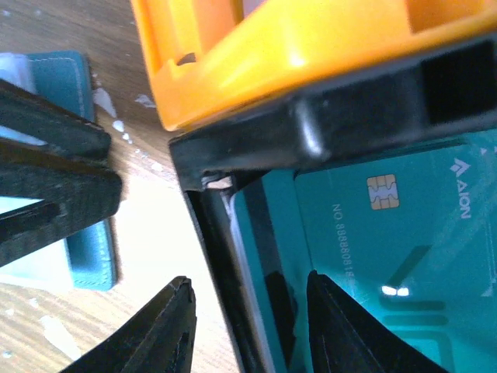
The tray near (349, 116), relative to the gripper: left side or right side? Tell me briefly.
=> From the hand's current position, the tray near (349, 116) is to the right.
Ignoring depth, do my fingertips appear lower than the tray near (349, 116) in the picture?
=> Yes.
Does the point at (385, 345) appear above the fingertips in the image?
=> No.
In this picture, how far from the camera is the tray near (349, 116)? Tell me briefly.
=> The camera is separated from the tray near (349, 116) by 1.3 in.
